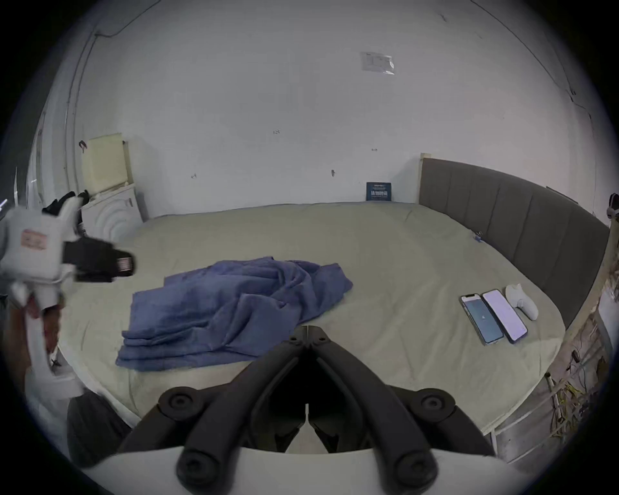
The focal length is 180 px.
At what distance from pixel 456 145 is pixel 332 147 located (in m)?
0.962

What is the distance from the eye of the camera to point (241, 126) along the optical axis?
943 millimetres

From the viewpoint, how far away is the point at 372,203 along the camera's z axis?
1.047 m

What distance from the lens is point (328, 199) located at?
117.1 centimetres

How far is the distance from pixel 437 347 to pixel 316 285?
0.909ft

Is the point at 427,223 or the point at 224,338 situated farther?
the point at 427,223

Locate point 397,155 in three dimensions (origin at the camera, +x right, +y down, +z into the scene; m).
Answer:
(0.581, -0.609, 1.017)

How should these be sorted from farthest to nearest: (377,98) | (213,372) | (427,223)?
(377,98)
(427,223)
(213,372)

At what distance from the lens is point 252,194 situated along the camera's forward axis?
1155mm

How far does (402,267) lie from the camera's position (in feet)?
1.507

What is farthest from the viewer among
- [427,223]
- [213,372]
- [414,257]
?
[427,223]

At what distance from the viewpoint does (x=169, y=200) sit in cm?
116.0

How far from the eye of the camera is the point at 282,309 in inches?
12.34

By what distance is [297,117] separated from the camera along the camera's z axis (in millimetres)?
929

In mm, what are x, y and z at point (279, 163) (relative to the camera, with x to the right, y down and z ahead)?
(-190, -528, 1066)

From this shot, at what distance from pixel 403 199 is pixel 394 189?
0.343 feet

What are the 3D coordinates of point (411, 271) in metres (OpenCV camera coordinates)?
(0.276, 0.063, 0.443)

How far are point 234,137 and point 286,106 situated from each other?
1.244 ft

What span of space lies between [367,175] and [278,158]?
1.898 feet

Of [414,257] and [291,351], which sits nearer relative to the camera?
[291,351]

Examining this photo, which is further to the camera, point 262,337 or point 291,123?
point 291,123

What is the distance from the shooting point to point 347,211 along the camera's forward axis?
910 mm

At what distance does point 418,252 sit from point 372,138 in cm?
84.2
